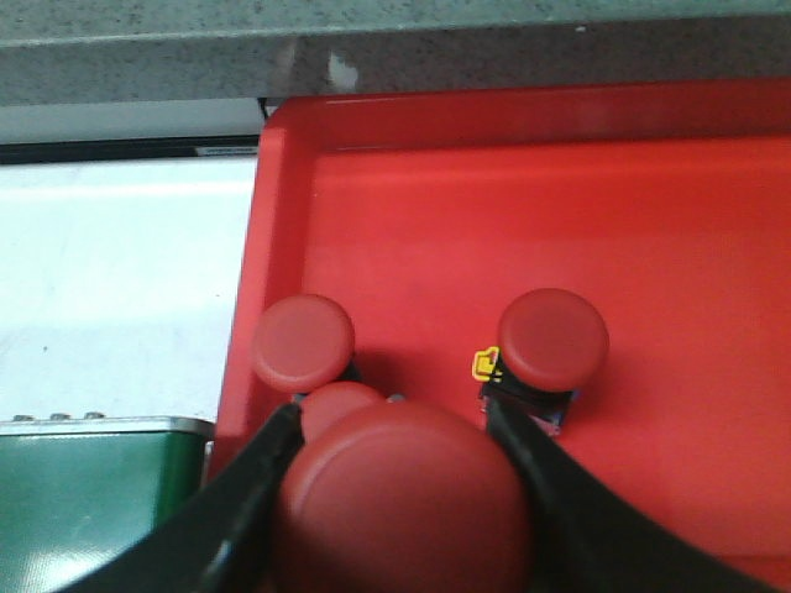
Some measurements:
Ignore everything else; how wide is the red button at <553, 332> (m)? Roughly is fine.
0.04 m
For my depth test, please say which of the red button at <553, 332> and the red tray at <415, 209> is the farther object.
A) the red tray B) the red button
A)
